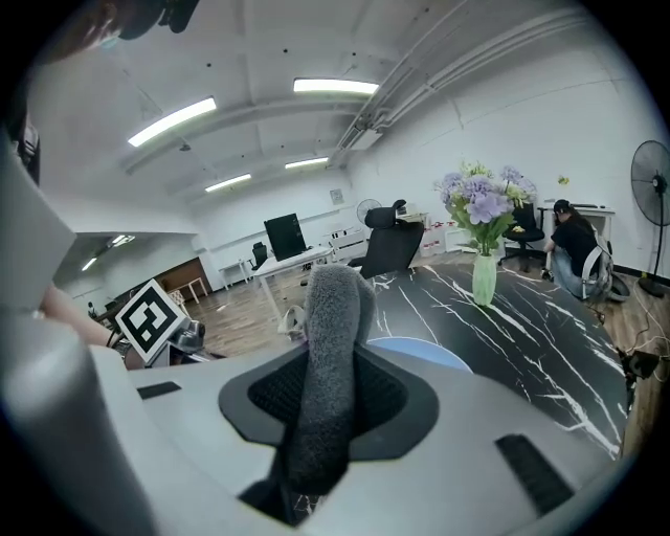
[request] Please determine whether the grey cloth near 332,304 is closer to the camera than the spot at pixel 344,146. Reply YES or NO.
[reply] YES.
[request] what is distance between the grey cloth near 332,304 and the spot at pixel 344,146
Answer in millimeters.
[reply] They're about 4867 mm apart.
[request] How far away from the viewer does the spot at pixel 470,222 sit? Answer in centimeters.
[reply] The camera is 22.7 cm from the spot at pixel 470,222.
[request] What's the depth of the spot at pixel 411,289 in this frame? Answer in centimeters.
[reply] Estimated at 49.0 cm.
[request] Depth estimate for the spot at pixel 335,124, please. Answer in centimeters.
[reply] Roughly 307.3 cm.
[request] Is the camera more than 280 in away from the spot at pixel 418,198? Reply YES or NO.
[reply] NO.
